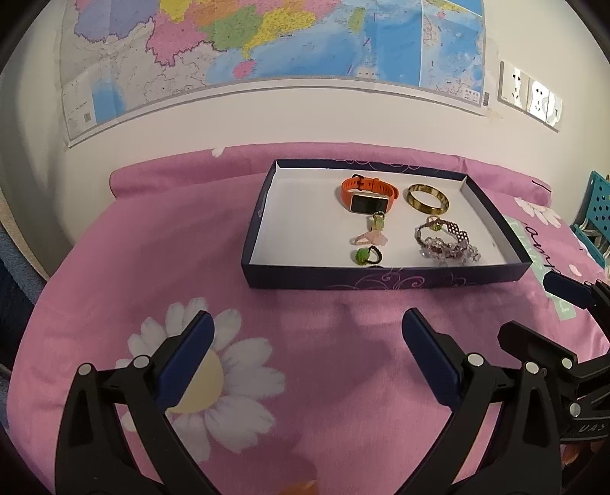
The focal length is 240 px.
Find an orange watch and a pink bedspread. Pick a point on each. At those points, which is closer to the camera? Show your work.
Orange watch: pixel (378, 203), depth ≈ 24.9 cm
Pink bedspread: pixel (310, 385), depth ≈ 13.3 cm
Depths: 13.3 < 24.9
Closer to the camera: pink bedspread
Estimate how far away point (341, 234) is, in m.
0.238
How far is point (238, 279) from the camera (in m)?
0.201
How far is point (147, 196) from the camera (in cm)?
32.7
